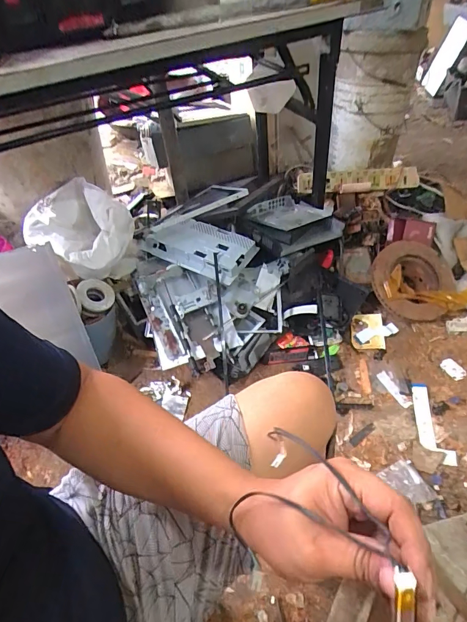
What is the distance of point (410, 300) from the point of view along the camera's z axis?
112.3 centimetres

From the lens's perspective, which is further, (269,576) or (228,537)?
(269,576)

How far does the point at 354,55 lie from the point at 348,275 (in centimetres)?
71.4

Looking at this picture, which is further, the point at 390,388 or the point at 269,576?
the point at 390,388

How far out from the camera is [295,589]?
0.730m

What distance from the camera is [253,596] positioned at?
74.0 centimetres

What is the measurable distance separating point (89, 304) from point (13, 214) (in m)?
0.502

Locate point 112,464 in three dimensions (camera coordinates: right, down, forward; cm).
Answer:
(-10.4, 13.2, 33.5)

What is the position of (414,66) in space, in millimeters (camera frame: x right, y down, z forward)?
(584, -792, 1268)

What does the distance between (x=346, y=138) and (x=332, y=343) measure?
2.960 feet

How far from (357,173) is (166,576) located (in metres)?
1.264

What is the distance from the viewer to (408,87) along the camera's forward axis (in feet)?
4.383

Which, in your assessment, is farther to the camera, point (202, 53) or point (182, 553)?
point (202, 53)

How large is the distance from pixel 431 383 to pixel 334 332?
0.908 ft

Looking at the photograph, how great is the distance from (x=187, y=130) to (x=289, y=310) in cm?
93.8

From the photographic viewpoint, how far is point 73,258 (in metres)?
1.061

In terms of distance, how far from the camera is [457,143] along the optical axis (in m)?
1.859

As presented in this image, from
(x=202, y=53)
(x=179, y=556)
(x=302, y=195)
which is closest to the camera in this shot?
(x=179, y=556)

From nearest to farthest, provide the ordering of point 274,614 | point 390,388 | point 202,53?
point 274,614 → point 202,53 → point 390,388

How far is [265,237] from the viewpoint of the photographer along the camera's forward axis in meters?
1.126

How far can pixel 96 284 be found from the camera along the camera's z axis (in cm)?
104.0

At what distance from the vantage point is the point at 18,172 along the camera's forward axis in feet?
3.863

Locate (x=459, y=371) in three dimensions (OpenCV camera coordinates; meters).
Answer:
(0.593, 0.159, 1.026)
